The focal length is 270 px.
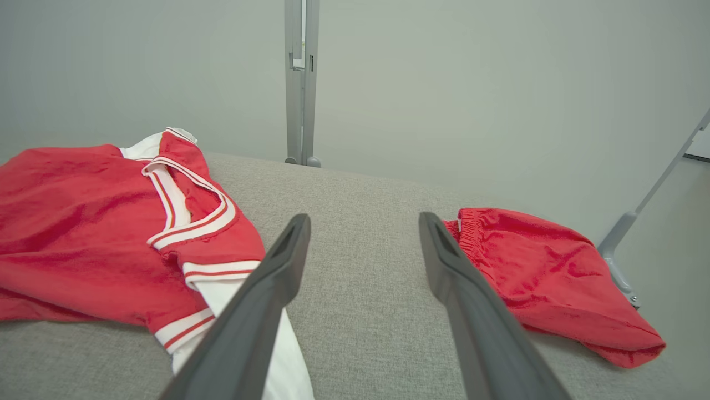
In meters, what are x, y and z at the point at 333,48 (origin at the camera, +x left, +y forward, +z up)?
(0.041, 0.556, 0.310)

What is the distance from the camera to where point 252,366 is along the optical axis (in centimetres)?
6.1

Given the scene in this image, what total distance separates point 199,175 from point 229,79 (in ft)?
1.253

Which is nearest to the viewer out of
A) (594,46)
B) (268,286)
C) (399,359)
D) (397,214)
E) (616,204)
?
(268,286)

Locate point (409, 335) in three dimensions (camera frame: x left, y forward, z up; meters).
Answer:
(-0.045, 0.216, -0.109)

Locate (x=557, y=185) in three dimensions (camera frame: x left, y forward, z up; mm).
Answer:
(-534, 700, 36)

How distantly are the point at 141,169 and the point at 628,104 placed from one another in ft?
3.033

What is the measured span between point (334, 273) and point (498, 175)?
23.52 inches

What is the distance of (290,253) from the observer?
0.285 feet

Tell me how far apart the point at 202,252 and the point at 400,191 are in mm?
271

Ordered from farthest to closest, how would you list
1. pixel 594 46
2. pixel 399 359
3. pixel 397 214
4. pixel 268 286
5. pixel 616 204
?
pixel 616 204
pixel 594 46
pixel 397 214
pixel 399 359
pixel 268 286

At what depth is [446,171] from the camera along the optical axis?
0.688 metres

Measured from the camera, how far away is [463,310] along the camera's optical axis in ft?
0.232

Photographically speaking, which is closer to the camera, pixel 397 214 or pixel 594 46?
pixel 397 214

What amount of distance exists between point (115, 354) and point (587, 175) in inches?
36.57

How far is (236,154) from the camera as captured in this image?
27.32 inches

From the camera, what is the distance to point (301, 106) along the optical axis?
0.622m

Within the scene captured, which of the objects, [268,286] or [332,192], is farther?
[332,192]

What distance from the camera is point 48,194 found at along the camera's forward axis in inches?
9.38

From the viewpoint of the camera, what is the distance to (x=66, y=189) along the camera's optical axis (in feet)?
0.807

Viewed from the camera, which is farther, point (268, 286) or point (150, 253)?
point (150, 253)

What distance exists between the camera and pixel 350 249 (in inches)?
11.12

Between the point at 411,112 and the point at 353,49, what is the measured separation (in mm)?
183
